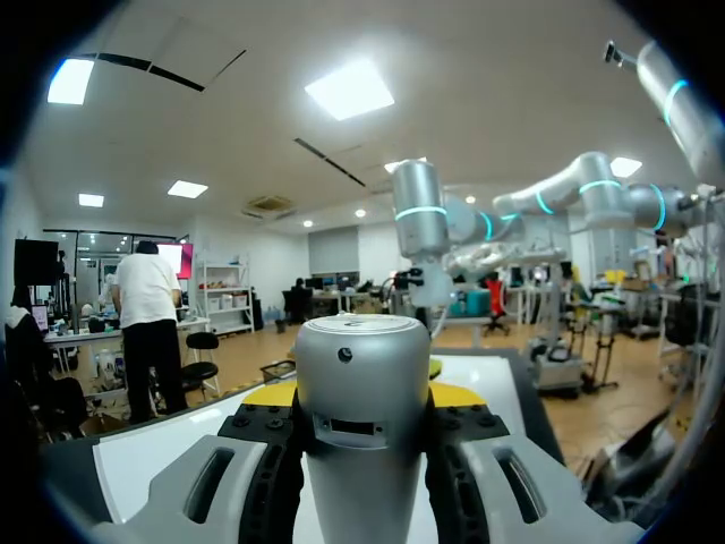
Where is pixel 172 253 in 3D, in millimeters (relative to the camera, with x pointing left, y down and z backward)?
(1882, -262, -1736)

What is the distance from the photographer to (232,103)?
1.46 m

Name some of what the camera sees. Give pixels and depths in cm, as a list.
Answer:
- probe (363, 385): 6.9 cm

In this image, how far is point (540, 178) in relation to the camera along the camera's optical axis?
117.54 inches

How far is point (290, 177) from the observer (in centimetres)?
322.6

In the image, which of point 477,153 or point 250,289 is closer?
point 477,153

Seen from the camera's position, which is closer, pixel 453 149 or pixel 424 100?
pixel 424 100

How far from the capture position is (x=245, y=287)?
477.1 cm

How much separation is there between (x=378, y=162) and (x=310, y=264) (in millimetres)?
3666

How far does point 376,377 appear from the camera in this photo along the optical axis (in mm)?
69

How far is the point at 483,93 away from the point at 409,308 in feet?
7.39

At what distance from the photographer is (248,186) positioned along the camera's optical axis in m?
3.28

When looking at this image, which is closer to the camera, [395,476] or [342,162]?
[395,476]

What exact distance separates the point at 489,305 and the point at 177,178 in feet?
13.61

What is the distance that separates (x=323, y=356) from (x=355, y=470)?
45mm

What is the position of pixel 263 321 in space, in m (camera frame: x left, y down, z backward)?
(2.465, 0.959, -5.218)

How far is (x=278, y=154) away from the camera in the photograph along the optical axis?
254.4 cm

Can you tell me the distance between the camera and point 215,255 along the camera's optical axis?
14.194 feet
